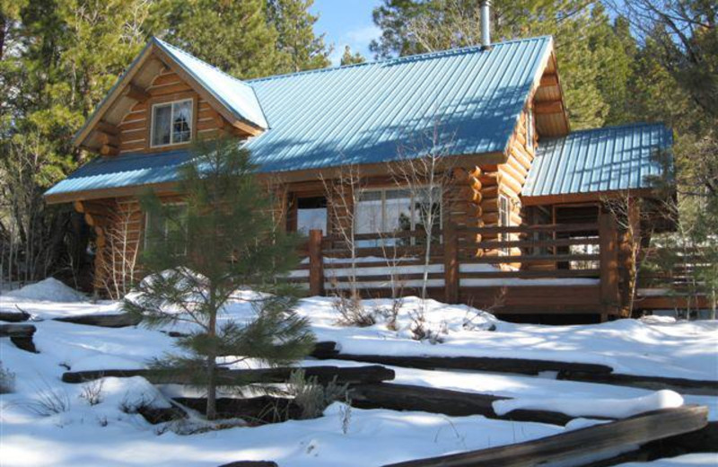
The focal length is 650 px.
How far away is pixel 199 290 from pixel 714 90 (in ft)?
26.9

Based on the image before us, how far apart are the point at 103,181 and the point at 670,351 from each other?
12.9m

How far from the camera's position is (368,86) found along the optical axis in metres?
17.6

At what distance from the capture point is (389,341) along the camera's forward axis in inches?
289

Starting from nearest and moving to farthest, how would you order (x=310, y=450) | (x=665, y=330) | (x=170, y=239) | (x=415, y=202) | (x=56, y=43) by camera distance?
(x=310, y=450) → (x=170, y=239) → (x=665, y=330) → (x=415, y=202) → (x=56, y=43)

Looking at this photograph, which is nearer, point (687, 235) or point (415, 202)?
point (687, 235)

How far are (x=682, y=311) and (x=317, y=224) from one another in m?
8.09

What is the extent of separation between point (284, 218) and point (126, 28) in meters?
13.1

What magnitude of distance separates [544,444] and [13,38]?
2285 cm

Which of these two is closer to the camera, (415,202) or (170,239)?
(170,239)

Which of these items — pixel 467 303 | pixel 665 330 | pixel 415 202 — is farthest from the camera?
pixel 415 202

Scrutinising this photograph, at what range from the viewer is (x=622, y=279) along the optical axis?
36.0 feet

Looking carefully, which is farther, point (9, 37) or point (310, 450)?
point (9, 37)

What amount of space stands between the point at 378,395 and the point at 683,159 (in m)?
11.4

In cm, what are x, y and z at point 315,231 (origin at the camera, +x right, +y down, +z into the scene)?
(-78, -4, 1177)

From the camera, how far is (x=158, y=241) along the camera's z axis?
18.2ft

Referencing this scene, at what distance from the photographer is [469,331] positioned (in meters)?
9.05

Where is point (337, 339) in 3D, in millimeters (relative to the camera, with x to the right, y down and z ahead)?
(-255, 1235, 7594)

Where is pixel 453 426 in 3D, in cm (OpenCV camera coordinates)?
(71, 145, 493)

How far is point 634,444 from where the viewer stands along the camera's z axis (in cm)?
434

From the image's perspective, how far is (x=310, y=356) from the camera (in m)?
7.38

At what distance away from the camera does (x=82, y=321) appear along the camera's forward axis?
29.4 ft

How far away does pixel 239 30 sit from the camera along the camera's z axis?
29.8m
